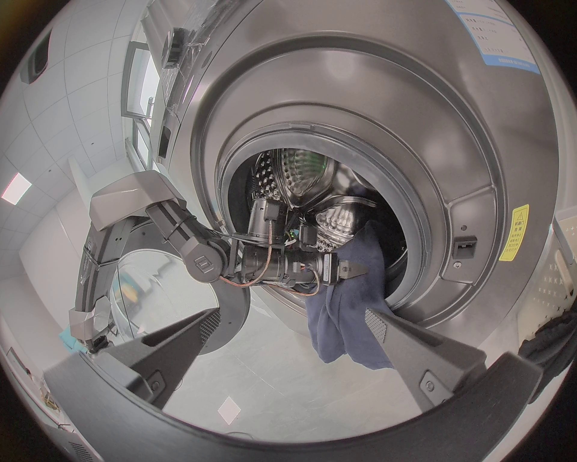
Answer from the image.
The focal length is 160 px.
Comparing the spot at (x=319, y=181) with the spot at (x=259, y=344), the object at greater depth is the spot at (x=259, y=344).
The camera is separated from the spot at (x=170, y=268) by 27.7 centimetres.
The distance separating the spot at (x=389, y=121) and the spot at (x=221, y=96) is roughly 16.3 centimetres.
From the viewpoint of this photo, the spot at (x=221, y=96) is 12.6 centimetres away.
Of the spot at (x=234, y=121) and the spot at (x=424, y=177), the one with the larger depth is the spot at (x=234, y=121).
The camera's distance to the spot at (x=389, y=121) comes out to 8.1 centimetres.
